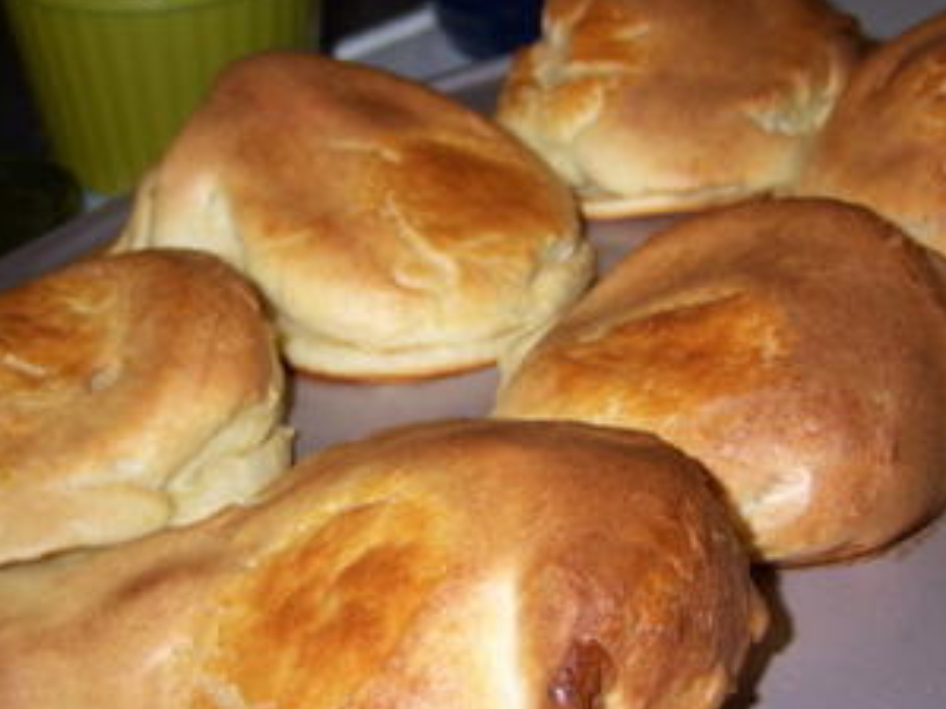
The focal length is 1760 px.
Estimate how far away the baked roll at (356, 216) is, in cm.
34.3
